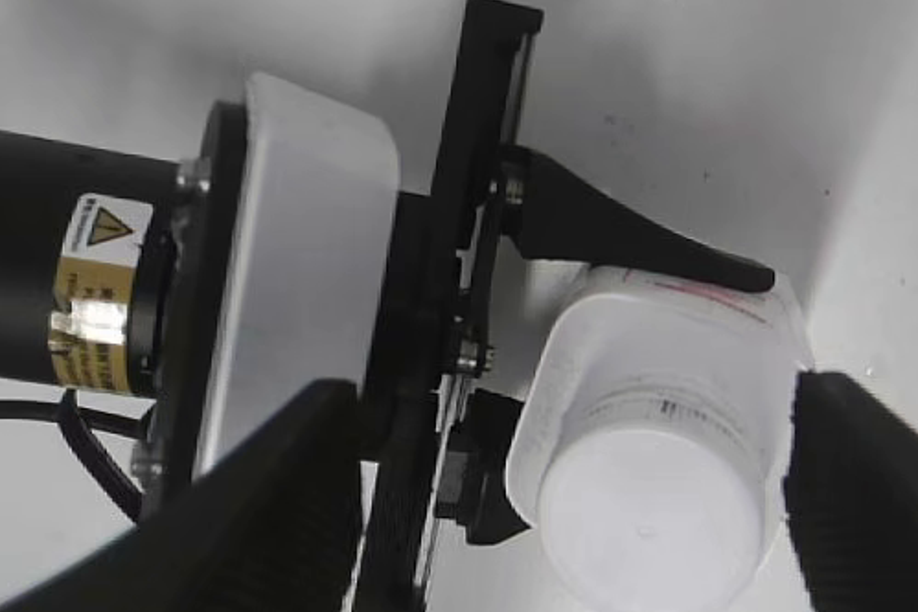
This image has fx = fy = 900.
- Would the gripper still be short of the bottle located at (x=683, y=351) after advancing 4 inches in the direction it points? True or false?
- false
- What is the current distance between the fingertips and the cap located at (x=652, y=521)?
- around 3.8 centimeters
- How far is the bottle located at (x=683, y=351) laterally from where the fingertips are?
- right 2.1 centimeters
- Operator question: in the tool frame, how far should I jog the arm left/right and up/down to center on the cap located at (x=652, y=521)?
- right 1.3 centimeters, then down 3.0 centimeters
